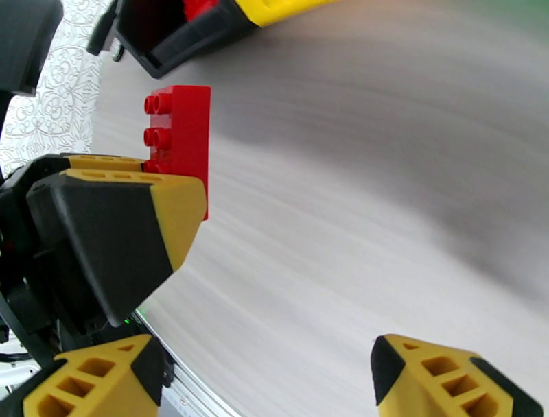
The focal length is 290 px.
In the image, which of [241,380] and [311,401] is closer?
[311,401]

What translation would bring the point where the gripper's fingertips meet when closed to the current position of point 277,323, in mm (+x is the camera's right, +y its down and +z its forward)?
(1, 32, 109)

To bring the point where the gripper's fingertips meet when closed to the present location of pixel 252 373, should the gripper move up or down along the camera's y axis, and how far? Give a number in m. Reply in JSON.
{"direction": "down", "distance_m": 0.092}

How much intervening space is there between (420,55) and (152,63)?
0.202 m

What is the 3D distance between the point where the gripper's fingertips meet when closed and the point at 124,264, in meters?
0.062

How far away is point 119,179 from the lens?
0.092 metres

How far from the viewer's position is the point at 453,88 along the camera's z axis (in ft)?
0.368

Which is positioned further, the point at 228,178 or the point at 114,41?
the point at 114,41

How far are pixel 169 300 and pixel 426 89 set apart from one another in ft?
0.990

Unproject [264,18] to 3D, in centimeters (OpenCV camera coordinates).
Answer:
(-0.5, -11.2, 13.9)

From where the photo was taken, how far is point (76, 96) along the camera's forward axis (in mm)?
432

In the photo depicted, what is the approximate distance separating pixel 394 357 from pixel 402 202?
87 millimetres

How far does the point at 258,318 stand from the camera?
21.1cm

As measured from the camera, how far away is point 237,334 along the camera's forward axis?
228 millimetres

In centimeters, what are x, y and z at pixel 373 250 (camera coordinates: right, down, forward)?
(5.5, 2.1, 15.1)

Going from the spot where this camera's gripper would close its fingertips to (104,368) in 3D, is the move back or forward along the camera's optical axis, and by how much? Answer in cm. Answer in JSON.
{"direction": "back", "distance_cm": 2.2}

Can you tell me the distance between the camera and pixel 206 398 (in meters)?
0.282

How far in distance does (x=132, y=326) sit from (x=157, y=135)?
33.9 centimetres

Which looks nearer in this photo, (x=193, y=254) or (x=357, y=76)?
(x=357, y=76)

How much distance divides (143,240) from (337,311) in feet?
0.407

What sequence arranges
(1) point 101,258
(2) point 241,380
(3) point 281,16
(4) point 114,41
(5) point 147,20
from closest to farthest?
1. (1) point 101,258
2. (3) point 281,16
3. (5) point 147,20
4. (2) point 241,380
5. (4) point 114,41

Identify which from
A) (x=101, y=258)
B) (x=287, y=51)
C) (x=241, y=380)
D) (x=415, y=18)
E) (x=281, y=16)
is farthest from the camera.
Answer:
(x=241, y=380)

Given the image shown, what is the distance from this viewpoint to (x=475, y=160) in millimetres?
111

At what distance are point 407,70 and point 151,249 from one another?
0.484 feet

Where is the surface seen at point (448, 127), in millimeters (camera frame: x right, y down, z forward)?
(87, -41, 118)

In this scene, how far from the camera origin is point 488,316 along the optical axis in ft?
0.359

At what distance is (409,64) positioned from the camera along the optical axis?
0.124 meters
